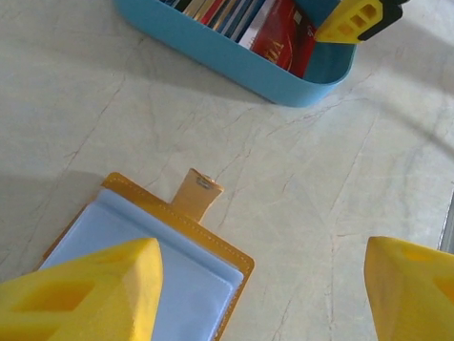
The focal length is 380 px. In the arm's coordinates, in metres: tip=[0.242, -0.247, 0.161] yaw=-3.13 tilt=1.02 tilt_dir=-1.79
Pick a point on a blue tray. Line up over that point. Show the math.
Blue tray: pixel (215, 51)
Where the gripper would land: (175, 299)
Error right in the image ~ 0.008 m
Error up in the image ~ 0.156 m
Image right, in the arm's axes = (cos(yaw), sin(yaw)) = (cos(-3.13), sin(-3.13)) = (-1.000, -0.012)
Image up, in the arm's axes = (-sin(yaw), cos(yaw)) = (0.012, -1.000)
Move = error right * image right + error up * image up = 0.008 * (-1.000, -0.012) + 0.156 * (0.012, -1.000) = (-0.006, -0.156) m
New position = tip + move = (0.242, -0.247) + (-0.006, -0.156) = (0.236, -0.403) m
Distance to move = sqrt((-0.006)**2 + (-0.156)**2) = 0.156 m
Lined up before the move (within 0.02 m)? 0.156 >= 0.02, so no
